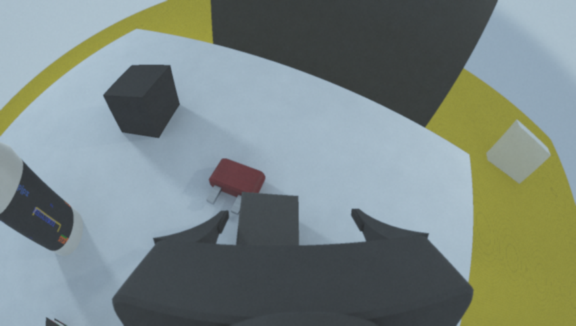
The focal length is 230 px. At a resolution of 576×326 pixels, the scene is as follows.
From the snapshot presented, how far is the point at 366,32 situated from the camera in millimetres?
459

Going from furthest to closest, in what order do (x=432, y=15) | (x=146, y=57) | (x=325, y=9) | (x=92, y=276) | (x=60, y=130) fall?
1. (x=325, y=9)
2. (x=432, y=15)
3. (x=146, y=57)
4. (x=60, y=130)
5. (x=92, y=276)

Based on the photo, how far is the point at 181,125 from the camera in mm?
226

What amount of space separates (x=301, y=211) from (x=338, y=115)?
5.22 inches

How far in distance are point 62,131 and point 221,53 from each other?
27.0 centimetres

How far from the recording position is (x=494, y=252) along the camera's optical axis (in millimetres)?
1110

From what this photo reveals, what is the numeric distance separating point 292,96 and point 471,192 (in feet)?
0.85

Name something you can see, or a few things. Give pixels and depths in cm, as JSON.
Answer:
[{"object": "plug", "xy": [234, 181], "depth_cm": 17.8}, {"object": "cube", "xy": [268, 219], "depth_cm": 13.8}]

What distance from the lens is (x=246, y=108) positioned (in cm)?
25.2

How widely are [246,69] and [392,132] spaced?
21.3 cm

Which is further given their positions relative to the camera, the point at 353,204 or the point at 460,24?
the point at 460,24

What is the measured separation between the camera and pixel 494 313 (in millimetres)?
834

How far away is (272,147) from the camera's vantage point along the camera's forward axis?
0.22 m

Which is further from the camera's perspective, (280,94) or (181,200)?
(280,94)

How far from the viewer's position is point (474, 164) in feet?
5.27

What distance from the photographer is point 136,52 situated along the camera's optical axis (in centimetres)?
32.2

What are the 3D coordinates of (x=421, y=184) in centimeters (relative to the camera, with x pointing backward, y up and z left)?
(-21.7, -2.3, -14.4)

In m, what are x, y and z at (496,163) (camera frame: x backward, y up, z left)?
(-1.627, -0.003, -2.119)
